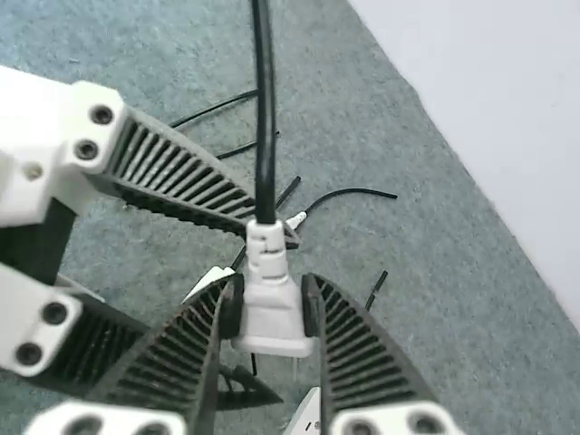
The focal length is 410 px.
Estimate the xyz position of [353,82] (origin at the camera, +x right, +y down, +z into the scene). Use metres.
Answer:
(0.072, -0.179, 0.538)

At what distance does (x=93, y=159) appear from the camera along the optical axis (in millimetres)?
112

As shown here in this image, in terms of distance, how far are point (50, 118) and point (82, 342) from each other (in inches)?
2.31

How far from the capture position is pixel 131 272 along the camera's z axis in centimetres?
33.1

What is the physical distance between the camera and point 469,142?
0.523m

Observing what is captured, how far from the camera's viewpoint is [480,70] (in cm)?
48.8

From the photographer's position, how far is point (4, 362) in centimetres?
9.6

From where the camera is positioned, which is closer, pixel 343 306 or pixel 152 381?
pixel 152 381

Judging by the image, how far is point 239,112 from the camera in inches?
17.58

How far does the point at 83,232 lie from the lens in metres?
0.333

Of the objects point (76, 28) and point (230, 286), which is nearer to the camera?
point (230, 286)

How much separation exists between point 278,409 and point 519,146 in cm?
38.8

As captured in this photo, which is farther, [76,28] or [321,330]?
[76,28]

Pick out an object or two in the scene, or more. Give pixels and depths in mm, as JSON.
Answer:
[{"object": "white two-prong plug", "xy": [270, 317], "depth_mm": 116}]

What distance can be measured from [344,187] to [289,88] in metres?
0.142

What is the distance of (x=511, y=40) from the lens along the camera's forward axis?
1.475ft

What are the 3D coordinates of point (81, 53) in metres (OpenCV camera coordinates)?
(-0.219, -0.165, 0.411)

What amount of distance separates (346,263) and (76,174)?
12.41 inches
